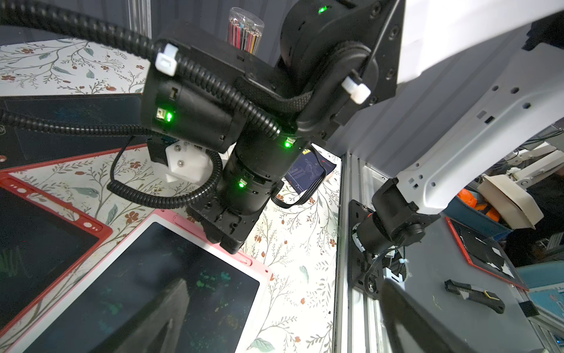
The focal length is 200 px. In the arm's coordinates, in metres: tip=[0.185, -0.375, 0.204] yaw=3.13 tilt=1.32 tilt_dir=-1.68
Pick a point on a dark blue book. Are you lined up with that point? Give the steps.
Dark blue book: at (308, 171)
Going straight down, the gripper lands: below the image
Gap right in the image ~ 0.133 m
Gap up in the image ~ 0.314 m
Image right, in the arm's axes = (cos(yaw), sin(yaw)) = (cos(3.13), sin(3.13)) = (-1.000, 0.012)
Image up, in the arm's axes = (-sin(yaw), cos(yaw)) = (-0.012, -1.000)
Move = gap right * image right + gap up * image up = 0.133 * (-1.000, 0.012) + 0.314 * (-0.012, -1.000) = (-0.137, -0.312) m
Goal = tip + move = (0.185, -0.375) + (-0.137, -0.312) = (0.048, -0.687) m
Distance to move = sqrt((-0.137)**2 + (-0.312)**2) = 0.341 m
Lined up (within 0.02 m)? 0.341 >= 0.02, so no
